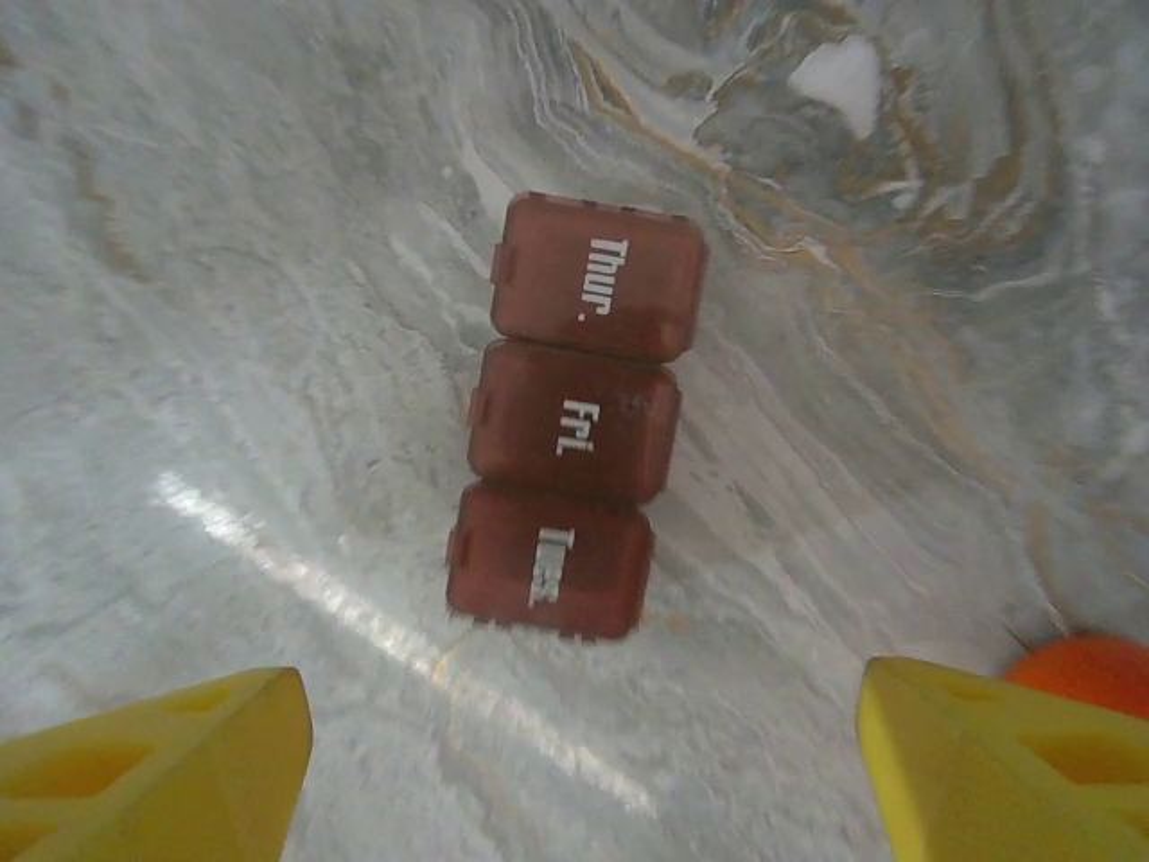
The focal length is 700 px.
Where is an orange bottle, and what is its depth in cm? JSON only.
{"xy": [1087, 674], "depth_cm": 14.8}
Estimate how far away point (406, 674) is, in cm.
16.6
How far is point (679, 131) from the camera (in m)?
0.155
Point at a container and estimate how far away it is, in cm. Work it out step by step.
Location: (571, 464)
Edge pixels: (470, 404), (671, 441)
Size in the image = √((671 − 470)² + (441 − 404)²) = 204 px
Real size ≈ 4.0 cm
Depth = focal length × real size ÷ size in the image = 700 × 4.0 ÷ 204 = 13.7 cm
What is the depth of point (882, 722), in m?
0.088
